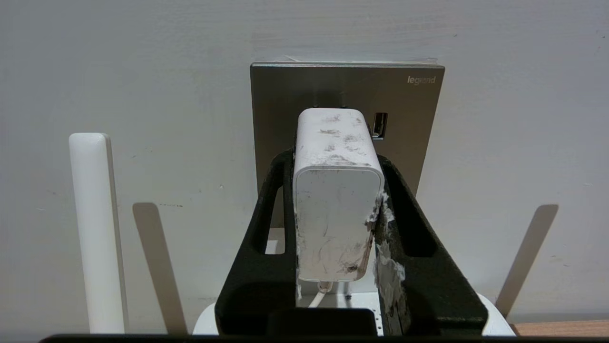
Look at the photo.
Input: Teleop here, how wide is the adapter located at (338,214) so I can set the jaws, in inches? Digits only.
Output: 1.0
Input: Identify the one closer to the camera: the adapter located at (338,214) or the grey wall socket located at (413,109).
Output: adapter
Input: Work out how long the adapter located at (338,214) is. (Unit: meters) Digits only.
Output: 0.062
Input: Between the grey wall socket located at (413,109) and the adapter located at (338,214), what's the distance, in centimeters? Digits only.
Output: 7.1
